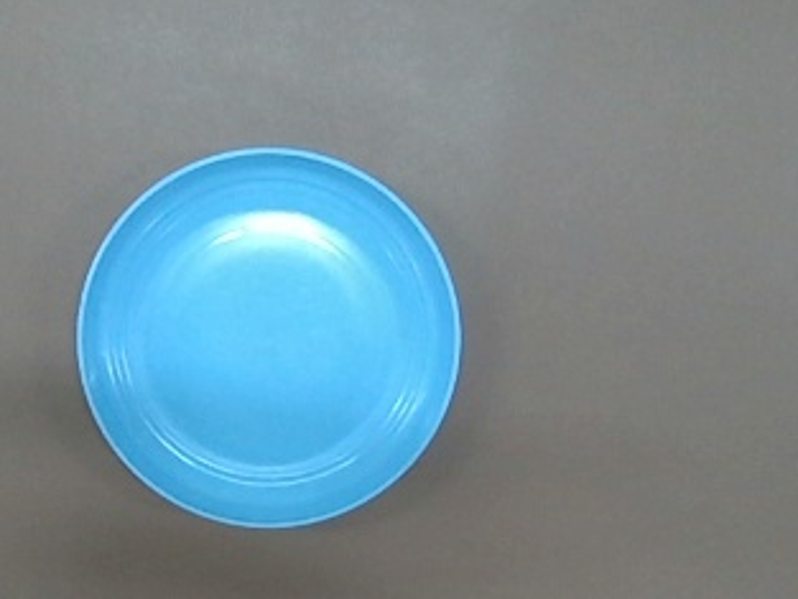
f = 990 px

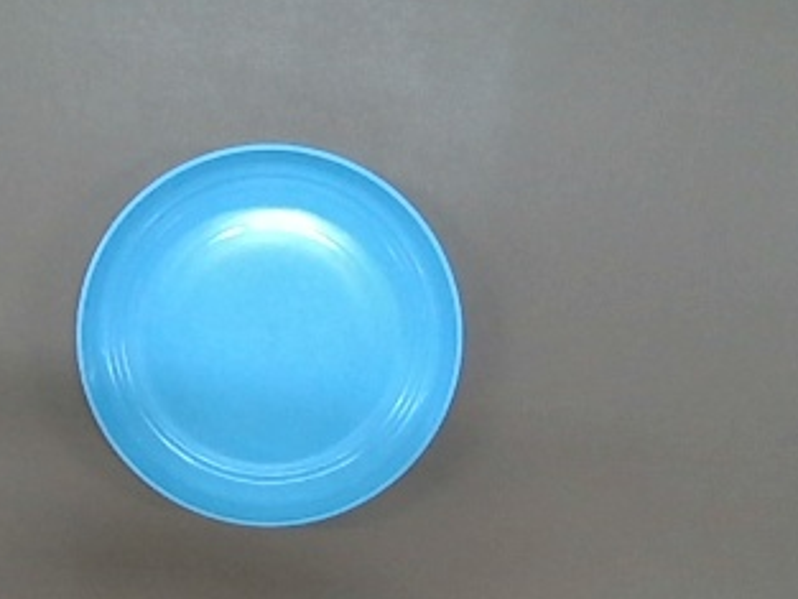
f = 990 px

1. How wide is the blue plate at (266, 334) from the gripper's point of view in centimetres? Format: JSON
{"answer_cm": 19.7}
